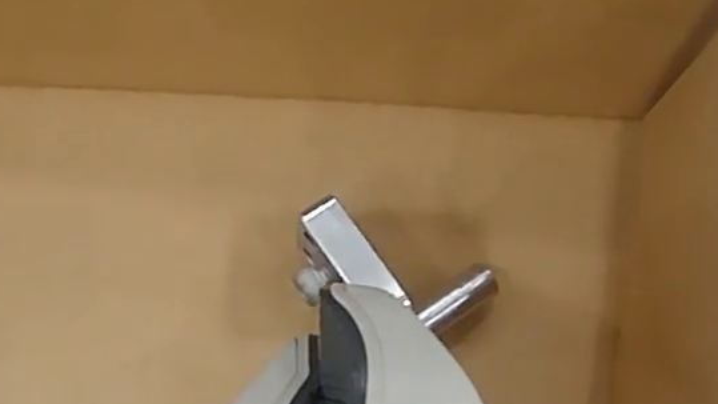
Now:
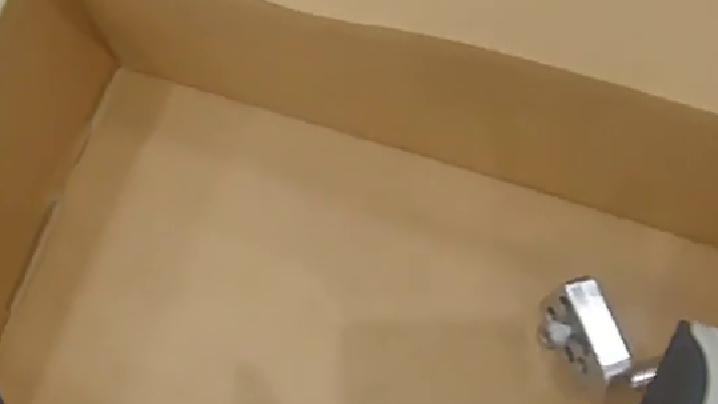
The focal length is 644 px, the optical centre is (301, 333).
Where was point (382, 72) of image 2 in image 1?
out of view
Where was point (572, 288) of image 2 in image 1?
[310, 219]
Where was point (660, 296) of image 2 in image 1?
[443, 196]
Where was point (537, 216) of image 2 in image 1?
[272, 129]
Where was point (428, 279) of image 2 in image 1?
[160, 247]
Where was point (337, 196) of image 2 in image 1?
[29, 170]
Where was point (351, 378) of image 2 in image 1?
[100, 400]
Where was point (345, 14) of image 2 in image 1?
out of view
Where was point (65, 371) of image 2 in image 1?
out of view
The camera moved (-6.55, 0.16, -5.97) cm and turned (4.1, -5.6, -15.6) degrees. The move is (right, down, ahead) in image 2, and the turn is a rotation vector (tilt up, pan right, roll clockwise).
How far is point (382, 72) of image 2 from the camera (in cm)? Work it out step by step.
Same point in image 1: out of view, so can't triangulate
Estimated depth ≈ 22.3 cm
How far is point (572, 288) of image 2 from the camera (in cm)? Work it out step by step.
Same point in image 1: (310, 219)
Lens distortion: small
With the camera's turn undone = (310, 219) rotated by (-4.1, 5.6, 15.6) degrees = (396, 280)
Shift in x = 396 − 572 = -176 px
Pixels from centre = 396 − 301 = 95 px
Depth = (focal length × move right − pixels from centre × move ahead) ÷ shift = (644 × (-6.55) − 95 × (-5.97)) ÷ (-176) = (-4218.2 − (-567.15)) ÷ (-176) = -3651.05 ÷ (-176) = 20.7 cm
